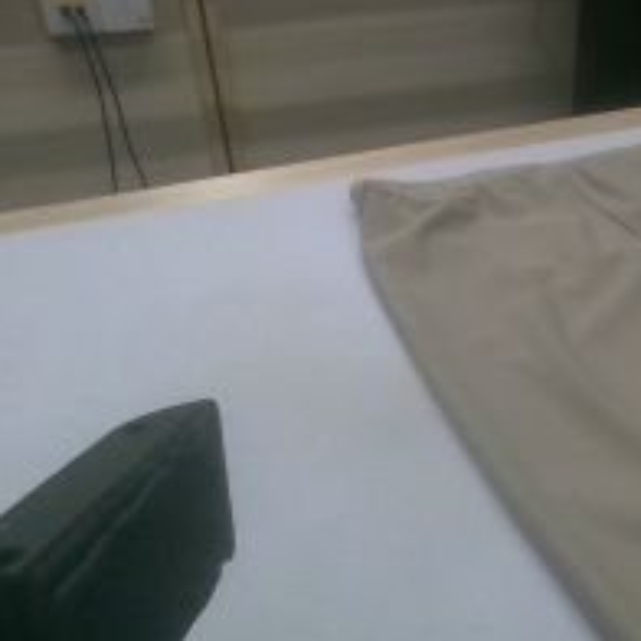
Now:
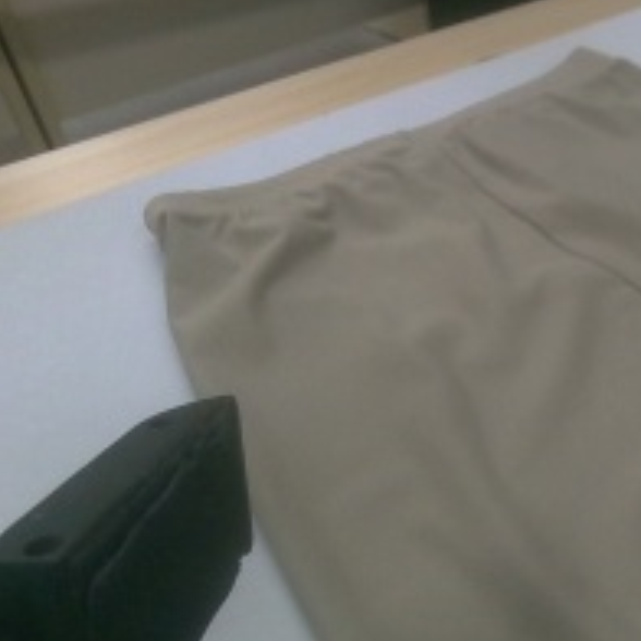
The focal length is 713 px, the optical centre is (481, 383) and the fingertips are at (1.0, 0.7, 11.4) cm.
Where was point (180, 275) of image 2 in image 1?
[372, 220]
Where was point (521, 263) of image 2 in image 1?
[607, 241]
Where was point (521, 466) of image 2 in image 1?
[586, 340]
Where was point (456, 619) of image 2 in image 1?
[529, 402]
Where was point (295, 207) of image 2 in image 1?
[453, 194]
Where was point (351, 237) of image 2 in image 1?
[488, 217]
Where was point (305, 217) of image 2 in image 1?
[459, 200]
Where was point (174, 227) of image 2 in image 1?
[373, 193]
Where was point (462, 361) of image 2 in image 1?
[555, 286]
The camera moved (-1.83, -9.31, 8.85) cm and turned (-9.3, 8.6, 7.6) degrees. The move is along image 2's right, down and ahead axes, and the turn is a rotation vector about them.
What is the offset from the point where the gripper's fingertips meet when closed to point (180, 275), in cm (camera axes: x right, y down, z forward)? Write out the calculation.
Match in image 1: (372, 220)
Lens distortion: small
Without the rotation = (372, 220) rotated by (9.3, -8.6, -7.6) degrees = (219, 109)
Disparity in y = 109 - 275 = -166 px
Pixels from centre = 109 - 383 = -274 px
Depth = (focal length * move down - pixels from centre * move ahead) / disparity = (713 * (-9.31) - (-274) * 8.85) / (-166) = (-6638.03 - (-2424.9)) / (-166) = -4213.13 / (-166) = 25.4 cm
Right of the camera = (x - centre x) * depth / focal length = (180 - 481) * 25.4 / 713 = -10.7 cm
Down from the camera = (y - centre y) * depth / focal length = (275 - 383) * 25.4 / 713 = -3.8 cm
From the fingertips = (right, down, depth) - fingertips = (-10.7, -3.8, 25.4) - (1.0, 0.7, 11.4) = (-11.7, -4.5, 14.0) cm
If I closed now, would that point be between the fingertips? no
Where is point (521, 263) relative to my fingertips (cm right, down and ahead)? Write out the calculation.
Match in image 1: (607, 241)
Lens distortion: small
Without the rotation = (607, 241) rotated by (9.3, -8.6, -7.6) degrees = (474, 109)
Disparity in y = 109 - 263 = -154 px
Pixels from centre = 109 - 383 = -274 px
Depth = (focal length * move down - pixels from centre * move ahead) / disparity = (713 * (-9.31) - (-274) * 8.85) / (-154) = (-6638.03 - (-2424.9)) / (-154) = -4213.13 / (-154) = 27.4 cm
Right of the camera = (x - centre x) * depth / focal length = (521 - 481) * 27.4 / 713 = 1.5 cm
Down from the camera = (y - centre y) * depth / focal length = (263 - 383) * 27.4 / 713 = -4.6 cm
From the fingertips = (right, down, depth) - fingertips = (1.5, -4.6, 27.4) - (1.0, 0.7, 11.4) = (0.5, -5.3, 16.0) cm
If I closed now, would that point be between the fingertips? no
